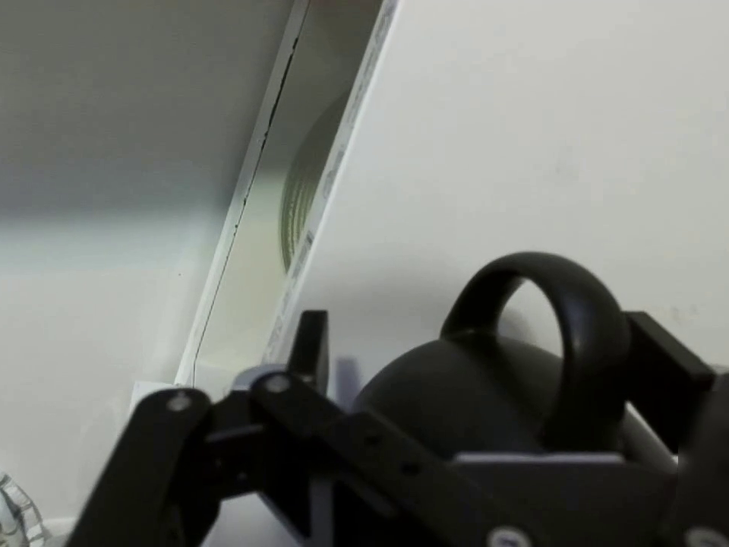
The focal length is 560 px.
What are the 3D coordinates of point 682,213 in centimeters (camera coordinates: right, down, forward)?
(13.5, -2.6, 23.7)

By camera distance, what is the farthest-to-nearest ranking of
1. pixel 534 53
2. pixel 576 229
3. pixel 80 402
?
1. pixel 80 402
2. pixel 576 229
3. pixel 534 53

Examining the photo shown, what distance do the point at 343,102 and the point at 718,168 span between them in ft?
0.977

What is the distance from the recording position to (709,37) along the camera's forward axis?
0.214 metres

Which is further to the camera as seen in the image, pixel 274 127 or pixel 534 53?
pixel 274 127

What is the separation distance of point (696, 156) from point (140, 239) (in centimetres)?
42.0

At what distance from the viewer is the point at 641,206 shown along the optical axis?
0.758ft

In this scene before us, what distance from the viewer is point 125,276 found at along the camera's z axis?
49.2 centimetres

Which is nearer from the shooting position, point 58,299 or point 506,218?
point 506,218

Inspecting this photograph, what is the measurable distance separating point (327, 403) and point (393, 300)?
0.110 meters

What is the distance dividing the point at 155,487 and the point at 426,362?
0.111m

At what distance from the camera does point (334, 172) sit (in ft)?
0.667

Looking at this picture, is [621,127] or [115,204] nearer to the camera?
[621,127]

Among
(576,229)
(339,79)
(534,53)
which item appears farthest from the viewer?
(339,79)

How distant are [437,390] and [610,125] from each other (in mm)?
126

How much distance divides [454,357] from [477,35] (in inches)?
4.33

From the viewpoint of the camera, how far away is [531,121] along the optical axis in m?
0.207

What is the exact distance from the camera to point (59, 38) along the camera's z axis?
421 mm

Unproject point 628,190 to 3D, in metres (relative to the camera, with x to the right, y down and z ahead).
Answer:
(0.107, -0.034, 0.227)

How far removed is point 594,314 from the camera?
137 millimetres

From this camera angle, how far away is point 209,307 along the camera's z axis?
1.669 ft

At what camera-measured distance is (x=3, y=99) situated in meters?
0.424

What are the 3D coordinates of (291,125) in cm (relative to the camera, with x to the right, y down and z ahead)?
(-6.0, -12.2, 46.2)
